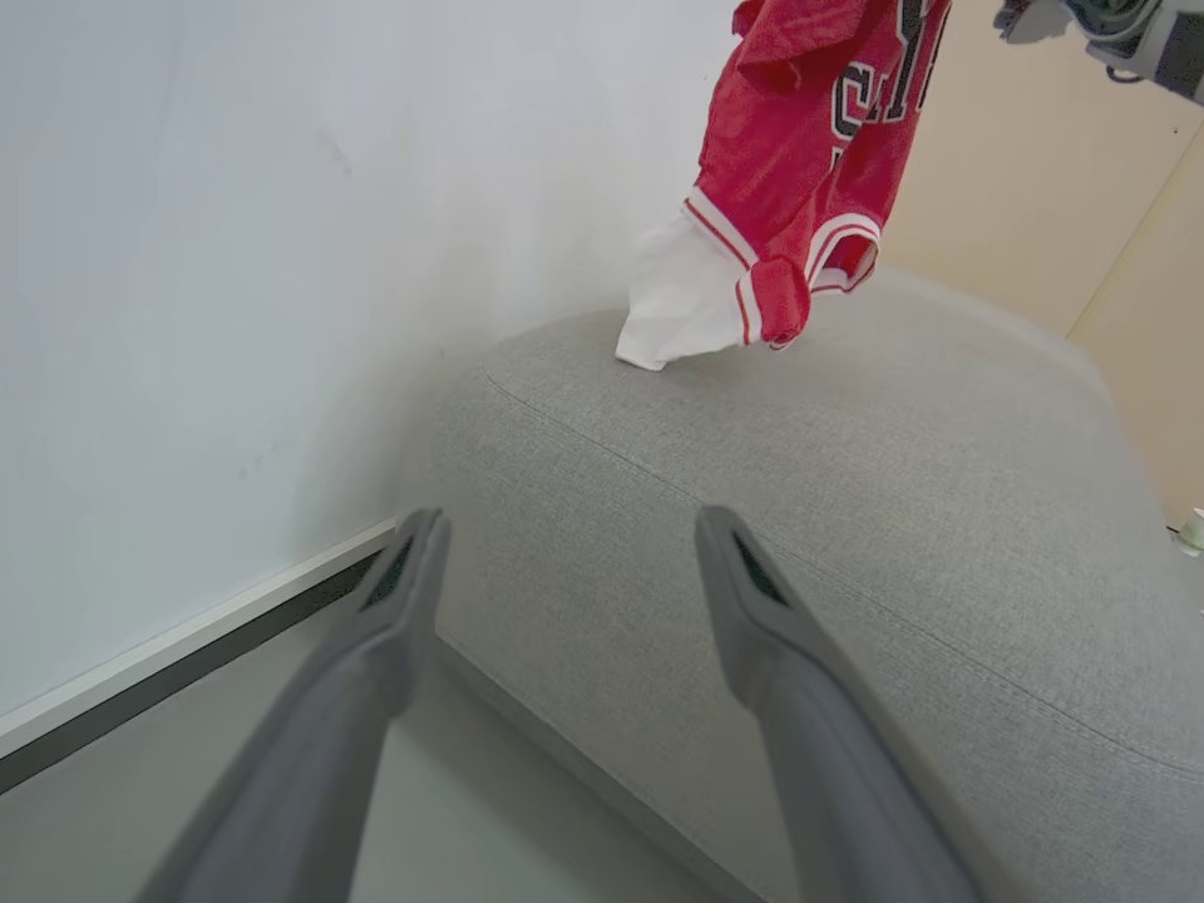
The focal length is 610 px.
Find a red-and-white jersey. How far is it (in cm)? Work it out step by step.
Location: (800, 139)
Edges: (699, 155), (890, 213)
Span in pixels = √((890 − 699)² + (213 − 155)²) = 200 px
Real span ≈ 13.0 cm
Distance from the camera = focal length × real span ÷ span in pixels = 610 × 13.0 ÷ 200 = 39.6 cm
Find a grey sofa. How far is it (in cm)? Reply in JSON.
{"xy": [819, 502], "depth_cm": 37.2}
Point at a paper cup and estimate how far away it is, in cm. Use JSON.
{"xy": [1202, 529], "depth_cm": 104.5}
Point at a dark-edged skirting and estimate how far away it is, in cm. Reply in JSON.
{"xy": [68, 715], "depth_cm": 44.7}
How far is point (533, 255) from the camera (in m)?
0.66
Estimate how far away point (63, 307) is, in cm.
33.6
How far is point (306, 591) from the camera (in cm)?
62.0
